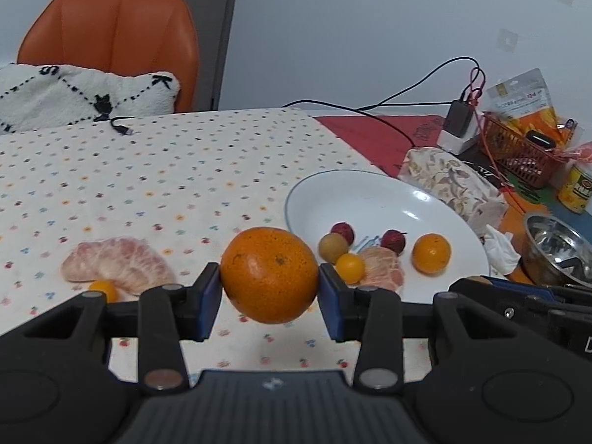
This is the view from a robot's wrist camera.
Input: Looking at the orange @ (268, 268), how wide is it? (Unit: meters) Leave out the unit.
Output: 0.038
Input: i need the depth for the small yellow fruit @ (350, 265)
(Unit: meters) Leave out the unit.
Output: 0.290
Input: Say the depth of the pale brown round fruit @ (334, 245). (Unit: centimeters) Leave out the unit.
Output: 30.7
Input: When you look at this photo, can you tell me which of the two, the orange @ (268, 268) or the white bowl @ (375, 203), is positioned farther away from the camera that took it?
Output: white bowl
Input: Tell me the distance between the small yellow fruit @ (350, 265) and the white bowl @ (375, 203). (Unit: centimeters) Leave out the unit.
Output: 12.7
